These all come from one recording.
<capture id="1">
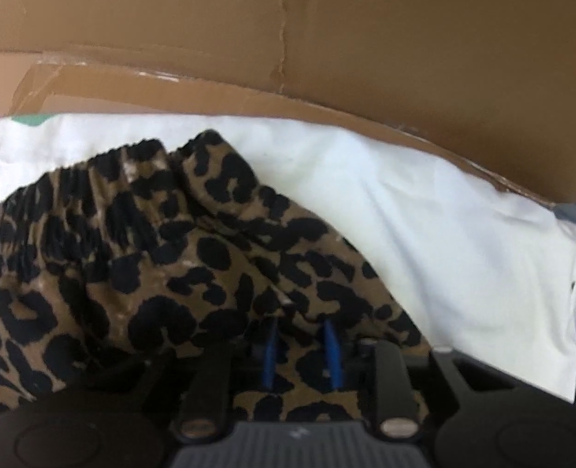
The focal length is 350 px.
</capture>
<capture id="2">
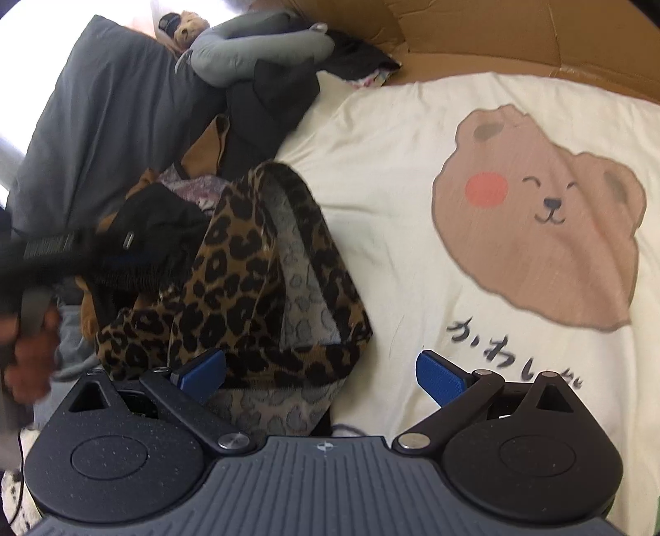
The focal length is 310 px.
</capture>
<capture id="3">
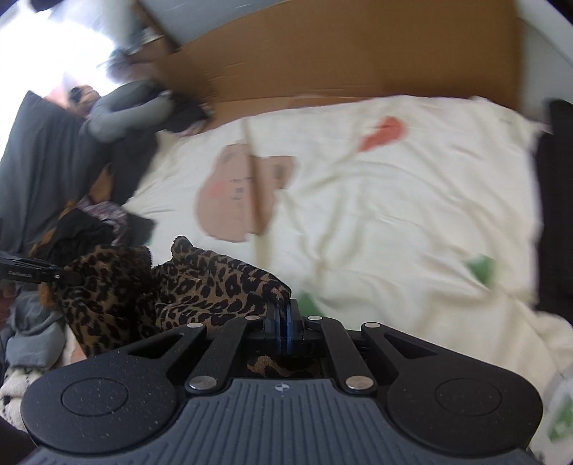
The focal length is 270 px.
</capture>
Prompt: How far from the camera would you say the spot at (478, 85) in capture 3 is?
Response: 25.9cm

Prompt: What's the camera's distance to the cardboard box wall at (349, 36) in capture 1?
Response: 14.0cm

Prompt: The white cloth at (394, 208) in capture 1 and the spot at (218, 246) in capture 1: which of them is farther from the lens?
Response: the white cloth at (394, 208) in capture 1

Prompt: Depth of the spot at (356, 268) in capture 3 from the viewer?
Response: 26.8cm

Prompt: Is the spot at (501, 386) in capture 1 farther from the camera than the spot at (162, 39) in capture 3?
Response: no

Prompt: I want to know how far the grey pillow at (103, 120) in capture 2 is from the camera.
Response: 41.1cm

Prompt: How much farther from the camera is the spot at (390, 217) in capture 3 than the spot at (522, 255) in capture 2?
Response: 10.7cm

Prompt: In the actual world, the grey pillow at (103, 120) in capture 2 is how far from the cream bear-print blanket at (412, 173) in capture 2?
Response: 56.9cm

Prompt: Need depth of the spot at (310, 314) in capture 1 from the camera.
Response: 12.5cm

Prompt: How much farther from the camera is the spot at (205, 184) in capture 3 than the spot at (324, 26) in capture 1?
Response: 32.8cm

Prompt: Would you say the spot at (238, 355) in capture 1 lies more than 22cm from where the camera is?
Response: no

